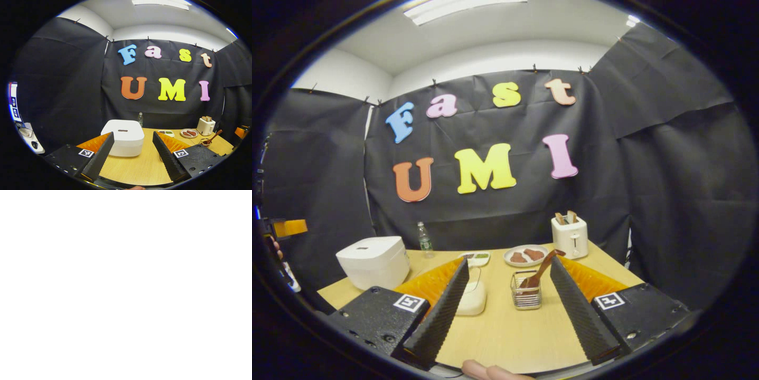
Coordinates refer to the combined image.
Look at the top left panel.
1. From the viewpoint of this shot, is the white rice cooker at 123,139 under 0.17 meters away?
no
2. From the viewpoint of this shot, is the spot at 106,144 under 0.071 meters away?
no
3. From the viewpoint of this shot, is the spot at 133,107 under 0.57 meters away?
no
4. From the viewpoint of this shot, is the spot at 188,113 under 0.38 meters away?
no
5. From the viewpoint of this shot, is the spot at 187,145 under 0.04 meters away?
no
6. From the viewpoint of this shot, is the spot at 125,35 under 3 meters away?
yes
